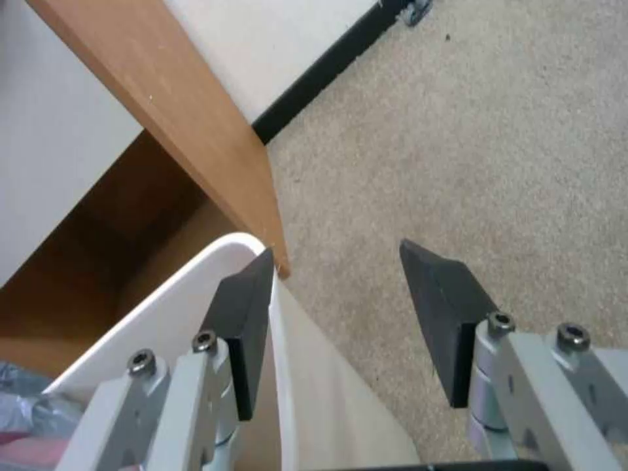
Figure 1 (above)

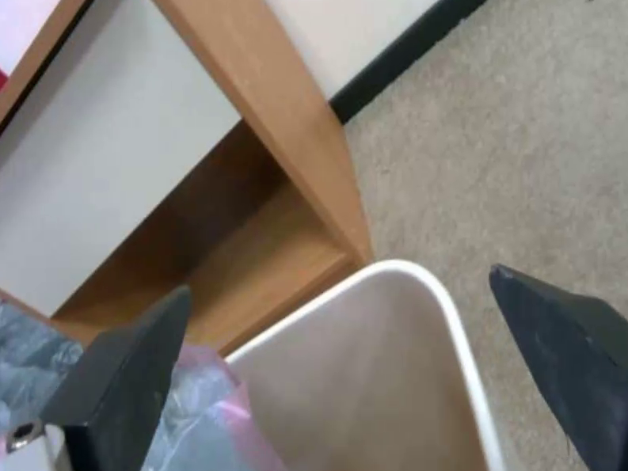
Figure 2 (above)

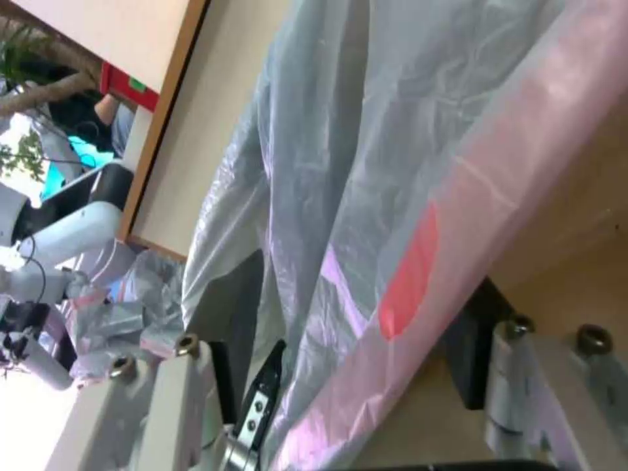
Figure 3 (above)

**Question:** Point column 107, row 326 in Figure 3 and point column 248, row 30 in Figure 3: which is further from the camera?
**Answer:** point column 107, row 326 in Figure 3

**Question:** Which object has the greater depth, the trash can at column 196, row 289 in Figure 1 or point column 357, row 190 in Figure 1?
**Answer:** point column 357, row 190 in Figure 1

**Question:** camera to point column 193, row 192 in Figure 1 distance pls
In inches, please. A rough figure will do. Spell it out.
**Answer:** twenty-nine inches

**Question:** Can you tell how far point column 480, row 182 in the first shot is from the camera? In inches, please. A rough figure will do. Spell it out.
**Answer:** seventeen inches

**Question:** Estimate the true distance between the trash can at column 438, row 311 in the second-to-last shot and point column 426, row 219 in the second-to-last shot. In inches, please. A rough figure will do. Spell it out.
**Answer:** fifteen inches

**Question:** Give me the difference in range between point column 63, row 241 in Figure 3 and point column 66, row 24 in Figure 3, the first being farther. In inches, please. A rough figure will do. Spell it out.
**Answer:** twenty-four inches

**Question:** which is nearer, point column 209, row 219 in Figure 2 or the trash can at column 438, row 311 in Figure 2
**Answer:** the trash can at column 438, row 311 in Figure 2

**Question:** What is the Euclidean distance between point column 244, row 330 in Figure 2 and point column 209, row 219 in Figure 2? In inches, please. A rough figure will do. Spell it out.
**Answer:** eleven inches

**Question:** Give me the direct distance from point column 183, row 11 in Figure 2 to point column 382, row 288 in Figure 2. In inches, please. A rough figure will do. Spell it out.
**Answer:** eleven inches

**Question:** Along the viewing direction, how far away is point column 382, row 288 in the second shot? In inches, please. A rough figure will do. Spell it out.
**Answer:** nine inches

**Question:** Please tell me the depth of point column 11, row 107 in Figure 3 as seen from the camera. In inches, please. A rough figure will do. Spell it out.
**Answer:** forty inches

